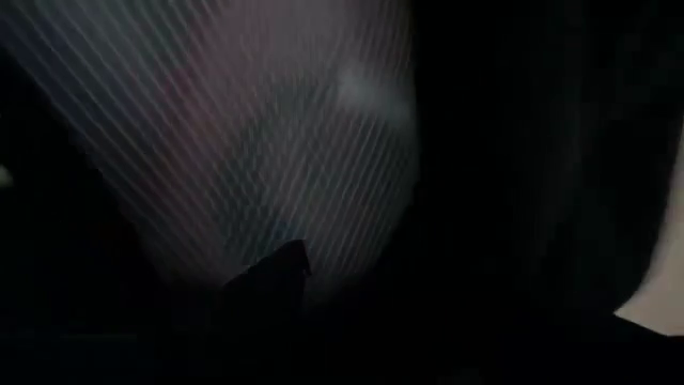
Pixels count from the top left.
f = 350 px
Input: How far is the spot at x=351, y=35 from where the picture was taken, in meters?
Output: 0.125 m.
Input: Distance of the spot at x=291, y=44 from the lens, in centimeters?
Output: 11.7 cm.
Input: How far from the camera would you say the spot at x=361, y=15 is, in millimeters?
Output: 125 mm.
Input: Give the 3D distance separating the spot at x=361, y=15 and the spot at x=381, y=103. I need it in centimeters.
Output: 3.2 cm.
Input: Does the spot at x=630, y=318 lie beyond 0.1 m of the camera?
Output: Yes.
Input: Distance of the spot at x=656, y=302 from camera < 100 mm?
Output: No.
